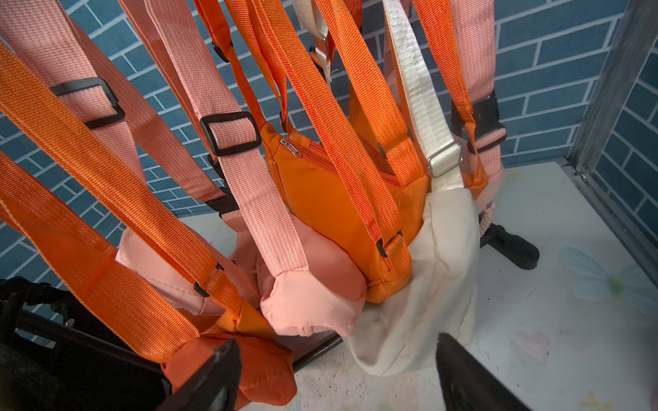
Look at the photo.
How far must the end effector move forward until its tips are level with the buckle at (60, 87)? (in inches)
3.7 in
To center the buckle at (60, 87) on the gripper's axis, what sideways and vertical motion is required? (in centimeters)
left 16.8 cm, up 8.9 cm
